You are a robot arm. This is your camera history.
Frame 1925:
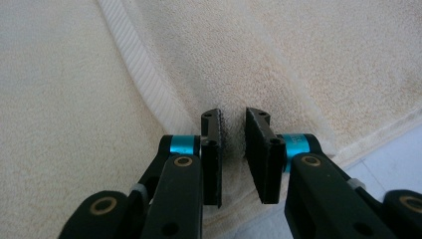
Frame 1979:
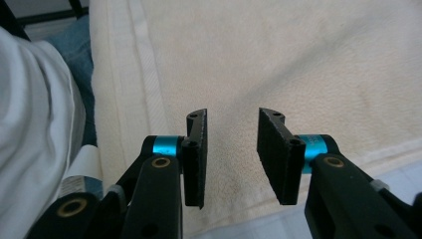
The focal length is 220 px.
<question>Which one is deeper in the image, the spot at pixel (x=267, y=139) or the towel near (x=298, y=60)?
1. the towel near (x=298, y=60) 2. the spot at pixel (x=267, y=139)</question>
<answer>1</answer>
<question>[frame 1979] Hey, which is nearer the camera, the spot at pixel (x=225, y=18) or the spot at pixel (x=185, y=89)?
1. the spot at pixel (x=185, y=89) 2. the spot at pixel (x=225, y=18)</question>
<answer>1</answer>
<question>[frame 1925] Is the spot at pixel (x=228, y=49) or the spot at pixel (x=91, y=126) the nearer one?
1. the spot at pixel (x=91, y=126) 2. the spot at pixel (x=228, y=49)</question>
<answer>1</answer>
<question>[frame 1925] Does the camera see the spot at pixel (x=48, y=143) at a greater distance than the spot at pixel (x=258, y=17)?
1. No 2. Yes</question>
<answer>1</answer>
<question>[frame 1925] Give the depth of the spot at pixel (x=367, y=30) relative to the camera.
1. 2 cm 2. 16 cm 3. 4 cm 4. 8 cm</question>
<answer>2</answer>
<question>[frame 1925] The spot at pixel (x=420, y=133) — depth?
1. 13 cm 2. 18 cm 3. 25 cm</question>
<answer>1</answer>
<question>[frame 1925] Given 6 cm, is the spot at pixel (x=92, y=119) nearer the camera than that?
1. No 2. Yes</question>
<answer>1</answer>
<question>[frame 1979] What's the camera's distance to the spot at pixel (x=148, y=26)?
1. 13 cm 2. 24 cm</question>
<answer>2</answer>
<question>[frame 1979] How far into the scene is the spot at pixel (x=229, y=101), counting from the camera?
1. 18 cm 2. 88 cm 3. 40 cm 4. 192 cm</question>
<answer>1</answer>
